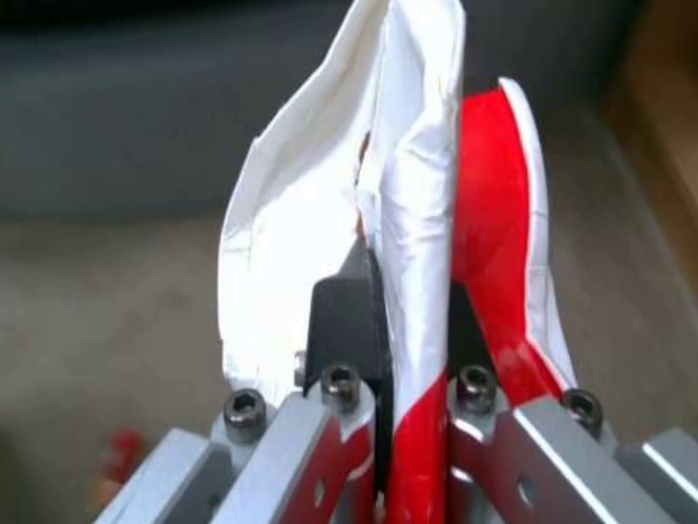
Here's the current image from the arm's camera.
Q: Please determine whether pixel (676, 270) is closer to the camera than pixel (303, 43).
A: No
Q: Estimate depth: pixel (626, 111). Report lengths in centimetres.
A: About 58 centimeters
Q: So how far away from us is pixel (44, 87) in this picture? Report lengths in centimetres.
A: About 43 centimeters
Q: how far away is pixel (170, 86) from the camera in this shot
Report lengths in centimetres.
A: About 43 centimeters
